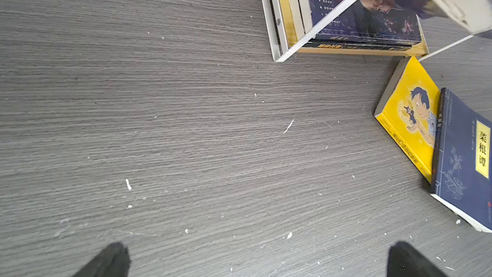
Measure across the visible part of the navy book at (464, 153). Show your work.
Actual size: about 18.6 cm
Edge pixels: (464, 103), (464, 219)
Size in the image = 219 - 103 = 116 px
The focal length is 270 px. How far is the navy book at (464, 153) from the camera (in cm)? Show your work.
Depth = focal length * actual size / size in the image = 270 * 18.6 / 116 = 43.3 cm
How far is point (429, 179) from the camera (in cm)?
42.1
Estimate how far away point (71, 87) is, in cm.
24.5
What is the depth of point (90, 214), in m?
0.227
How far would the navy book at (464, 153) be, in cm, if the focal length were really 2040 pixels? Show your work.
Depth = focal length * actual size / size in the image = 2040 * 18.6 / 116 = 327.1 cm
